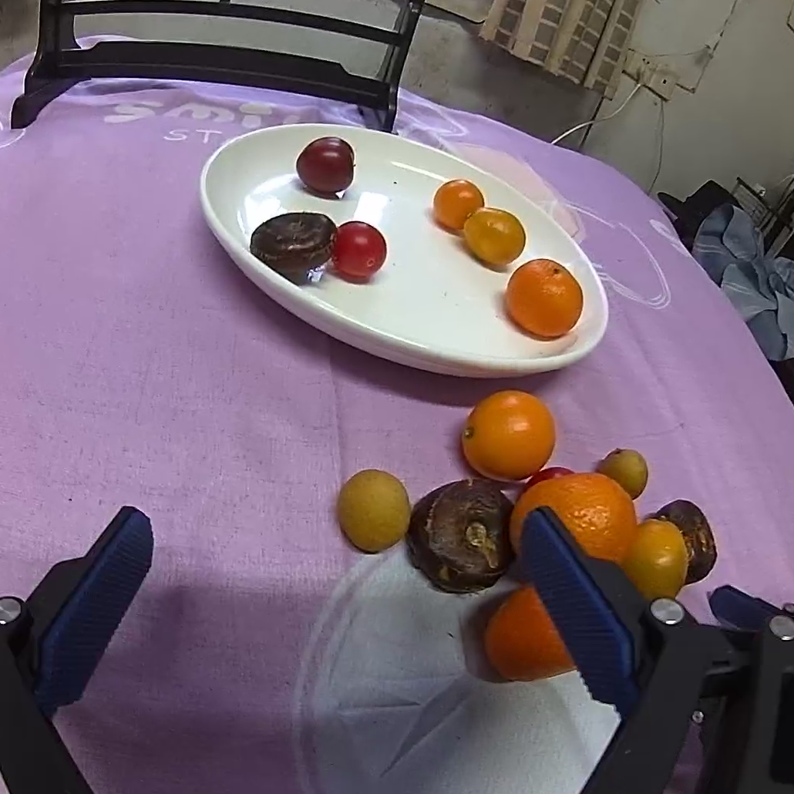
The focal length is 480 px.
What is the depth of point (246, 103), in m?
0.397
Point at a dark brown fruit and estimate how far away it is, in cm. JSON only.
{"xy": [459, 524], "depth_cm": 15.5}
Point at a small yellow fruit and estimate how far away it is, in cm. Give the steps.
Position in the image: (374, 507)
Edges: (356, 474), (391, 545)
Apparent size = √((391 - 356)² + (545 - 474)²) = 79 px
Real size ≈ 2.7 cm
Depth = focal length · real size / apparent size = 480 · 2.7 / 79 = 16.4 cm
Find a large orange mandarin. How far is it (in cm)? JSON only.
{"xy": [593, 507], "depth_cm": 12.7}
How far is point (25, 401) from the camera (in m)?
0.160
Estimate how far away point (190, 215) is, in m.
0.260
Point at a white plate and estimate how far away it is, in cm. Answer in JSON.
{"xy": [434, 308], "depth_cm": 25.0}
